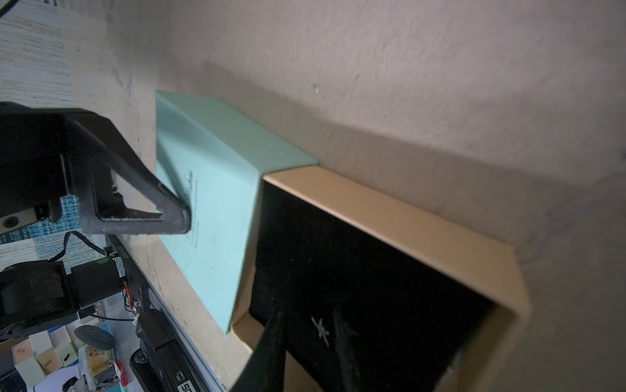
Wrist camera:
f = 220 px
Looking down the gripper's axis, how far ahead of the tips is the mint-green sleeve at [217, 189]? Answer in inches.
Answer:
Roughly 1.0 in
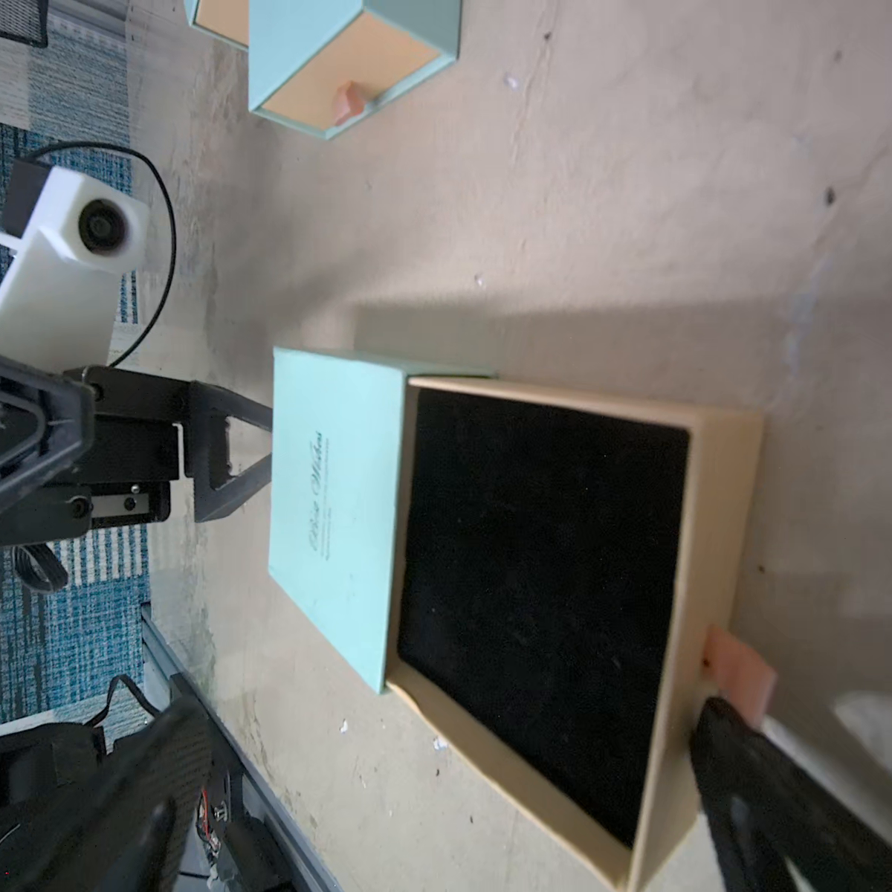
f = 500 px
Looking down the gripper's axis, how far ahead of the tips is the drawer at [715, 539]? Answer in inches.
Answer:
Roughly 0.5 in
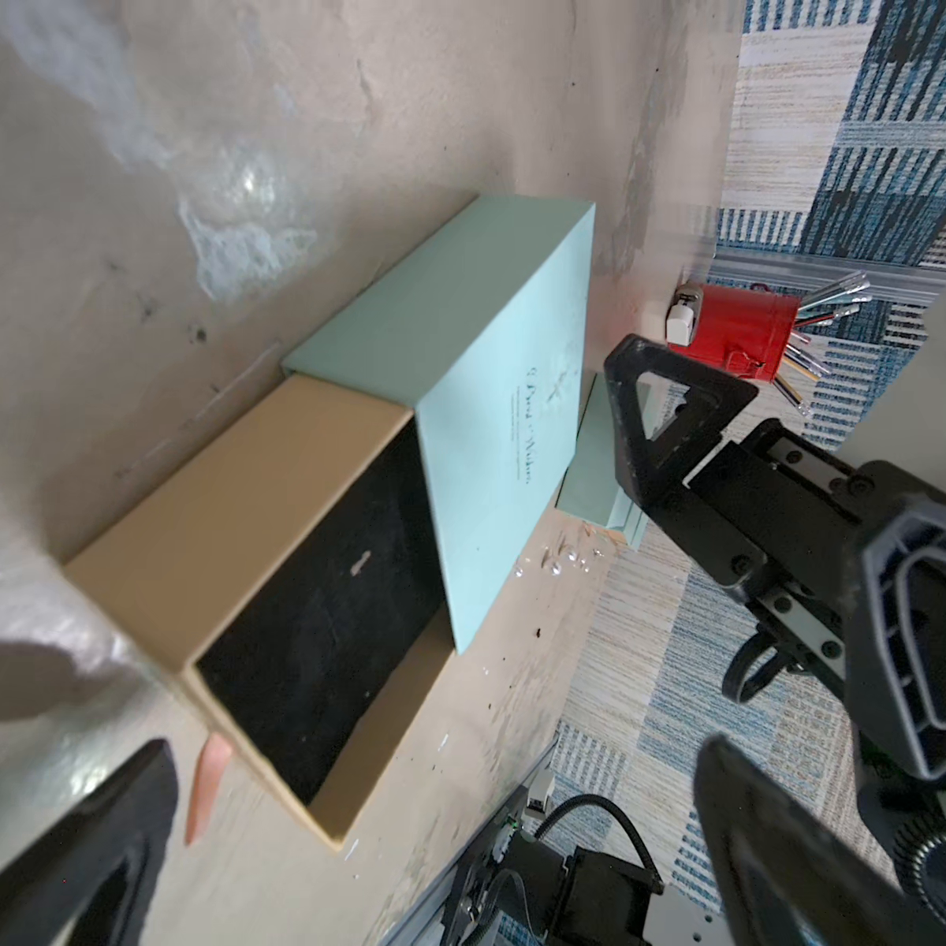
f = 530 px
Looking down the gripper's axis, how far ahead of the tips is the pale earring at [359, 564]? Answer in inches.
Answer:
Roughly 1.0 in
